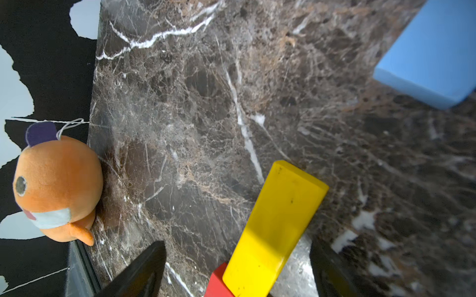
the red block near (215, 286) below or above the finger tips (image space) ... below
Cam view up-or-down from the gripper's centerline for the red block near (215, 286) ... down
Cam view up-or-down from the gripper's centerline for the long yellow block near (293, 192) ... up
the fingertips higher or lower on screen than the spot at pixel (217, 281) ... higher
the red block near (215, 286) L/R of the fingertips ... left
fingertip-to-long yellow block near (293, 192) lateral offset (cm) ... 3 to the right
